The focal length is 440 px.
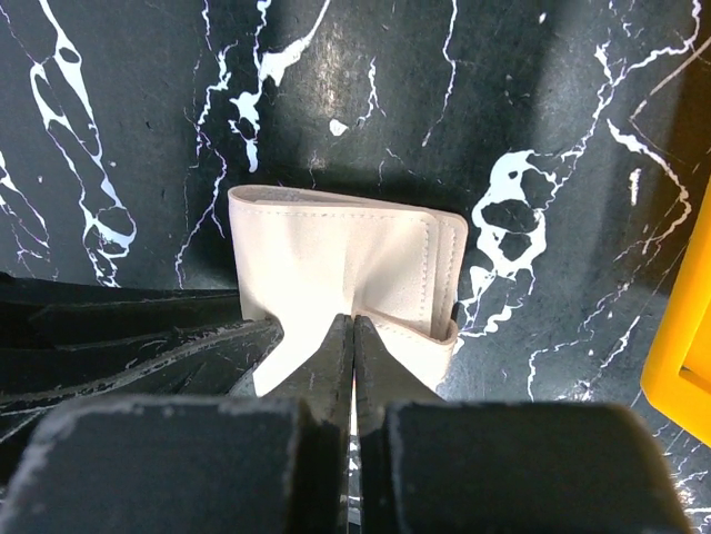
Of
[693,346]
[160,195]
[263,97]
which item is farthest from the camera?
[160,195]

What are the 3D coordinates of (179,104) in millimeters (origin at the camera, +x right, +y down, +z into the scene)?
(-62, -57, 147)

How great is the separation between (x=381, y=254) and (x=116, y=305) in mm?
86

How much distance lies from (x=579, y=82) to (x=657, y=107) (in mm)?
22

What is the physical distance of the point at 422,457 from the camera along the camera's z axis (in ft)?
0.105

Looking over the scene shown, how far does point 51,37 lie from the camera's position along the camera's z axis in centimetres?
14.6

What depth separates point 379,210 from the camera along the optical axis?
13.7 cm

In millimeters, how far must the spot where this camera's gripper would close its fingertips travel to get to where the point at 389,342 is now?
15

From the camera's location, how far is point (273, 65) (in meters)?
0.133

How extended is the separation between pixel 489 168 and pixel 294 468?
0.118 m

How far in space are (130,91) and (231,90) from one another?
1.53 inches

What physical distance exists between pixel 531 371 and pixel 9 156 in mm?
227

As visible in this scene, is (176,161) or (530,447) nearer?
(530,447)

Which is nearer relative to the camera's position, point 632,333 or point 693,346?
point 693,346

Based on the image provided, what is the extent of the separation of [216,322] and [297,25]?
0.108m

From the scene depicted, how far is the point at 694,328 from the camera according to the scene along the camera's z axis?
10.8cm

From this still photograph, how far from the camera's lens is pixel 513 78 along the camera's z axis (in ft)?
0.394

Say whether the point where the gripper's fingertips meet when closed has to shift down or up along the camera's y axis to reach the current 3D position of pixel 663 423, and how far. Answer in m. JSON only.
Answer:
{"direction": "down", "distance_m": 0.039}

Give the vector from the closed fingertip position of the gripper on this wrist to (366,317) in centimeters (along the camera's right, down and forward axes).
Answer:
(0.4, -0.5, -0.8)

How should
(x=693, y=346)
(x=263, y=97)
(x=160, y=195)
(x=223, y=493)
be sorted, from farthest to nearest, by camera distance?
(x=160, y=195) > (x=263, y=97) > (x=693, y=346) > (x=223, y=493)

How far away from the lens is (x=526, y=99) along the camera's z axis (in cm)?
12.2

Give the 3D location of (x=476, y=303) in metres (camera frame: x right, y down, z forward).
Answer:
(0.042, 0.011, 0.159)

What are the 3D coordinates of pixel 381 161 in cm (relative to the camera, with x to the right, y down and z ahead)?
(0.7, -3.5, 14.1)

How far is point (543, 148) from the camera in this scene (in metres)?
0.127

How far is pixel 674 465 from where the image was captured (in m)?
0.175

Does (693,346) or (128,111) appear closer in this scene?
(693,346)

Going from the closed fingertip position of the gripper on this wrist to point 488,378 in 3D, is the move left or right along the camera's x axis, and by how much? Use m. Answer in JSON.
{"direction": "right", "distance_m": 0.054}
